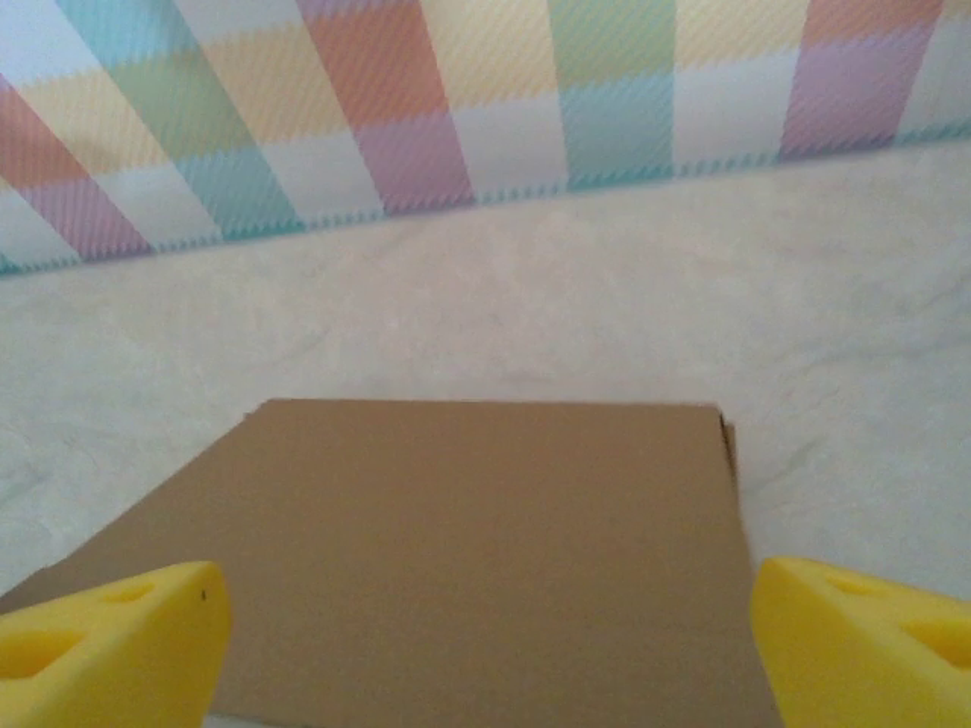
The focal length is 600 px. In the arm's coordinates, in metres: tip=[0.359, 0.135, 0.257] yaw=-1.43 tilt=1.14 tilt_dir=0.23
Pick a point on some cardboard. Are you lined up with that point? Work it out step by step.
Cardboard: pixel (443, 564)
Spot straight below the gripper: (566, 715)
Offset right in the image ≈ -0.046 m
Offset up in the image ≈ 0.058 m
Image right, in the arm's axes = (cos(yaw), sin(yaw)) = (cos(-1.43), sin(-1.43)) = (0.140, -0.990)
Image up, in the arm's axes = (-sin(yaw), cos(yaw)) = (0.990, 0.140)
Move = offset right · image right + offset up · image up = -0.046 · (0.140, -0.990) + 0.058 · (0.990, 0.140) = (0.051, 0.054) m
Target = tip + move = (0.359, 0.135) + (0.051, 0.054) = (0.410, 0.189) m
Distance to move = √(0.051² + 0.054²) = 0.074 m
Lined up (within 0.02 m)? 0.074 ≥ 0.02, so no
